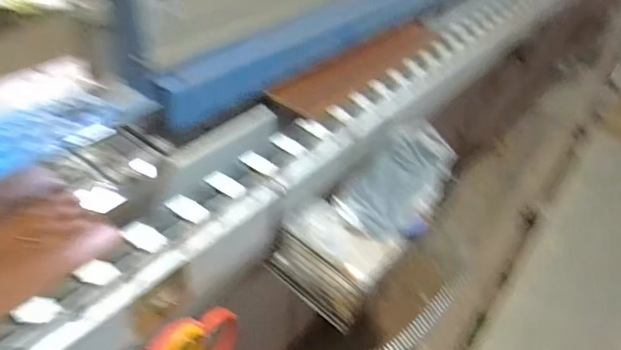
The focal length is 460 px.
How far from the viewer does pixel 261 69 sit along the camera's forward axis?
59.0 cm

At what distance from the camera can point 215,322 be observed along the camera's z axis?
0.490 m

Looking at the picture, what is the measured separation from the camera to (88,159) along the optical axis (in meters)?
0.498

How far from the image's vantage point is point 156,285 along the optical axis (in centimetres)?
42.5

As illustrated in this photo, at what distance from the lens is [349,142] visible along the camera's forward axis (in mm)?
611

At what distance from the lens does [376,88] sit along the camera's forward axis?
66.8 centimetres

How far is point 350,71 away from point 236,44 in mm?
192

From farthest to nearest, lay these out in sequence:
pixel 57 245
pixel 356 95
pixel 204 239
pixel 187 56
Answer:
pixel 356 95, pixel 187 56, pixel 204 239, pixel 57 245

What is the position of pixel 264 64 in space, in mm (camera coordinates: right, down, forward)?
(-60, -143, 586)

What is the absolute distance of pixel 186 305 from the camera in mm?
472

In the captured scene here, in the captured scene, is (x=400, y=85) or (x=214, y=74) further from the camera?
(x=400, y=85)

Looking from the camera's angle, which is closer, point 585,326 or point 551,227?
point 585,326

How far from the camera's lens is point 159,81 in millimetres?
460

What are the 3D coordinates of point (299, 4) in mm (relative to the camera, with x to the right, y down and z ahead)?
(-16, -254, 678)

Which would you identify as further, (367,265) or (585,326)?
(585,326)

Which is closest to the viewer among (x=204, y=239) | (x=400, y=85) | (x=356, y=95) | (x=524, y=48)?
(x=204, y=239)

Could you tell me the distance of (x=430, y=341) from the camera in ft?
2.360

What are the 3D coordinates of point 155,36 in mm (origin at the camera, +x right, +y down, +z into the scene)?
(-147, -131, 432)

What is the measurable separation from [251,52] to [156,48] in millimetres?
163

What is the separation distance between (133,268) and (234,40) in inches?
12.09

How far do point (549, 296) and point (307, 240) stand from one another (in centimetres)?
38.1

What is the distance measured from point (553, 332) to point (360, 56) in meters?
0.486

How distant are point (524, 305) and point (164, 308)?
1.547ft
